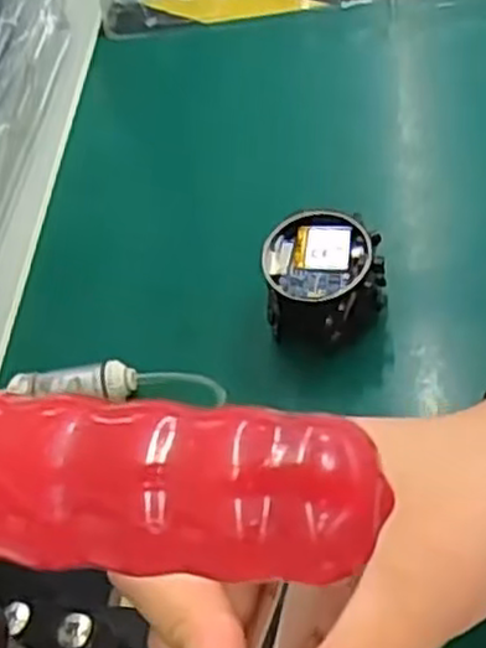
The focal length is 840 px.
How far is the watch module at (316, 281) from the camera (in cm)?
35.3
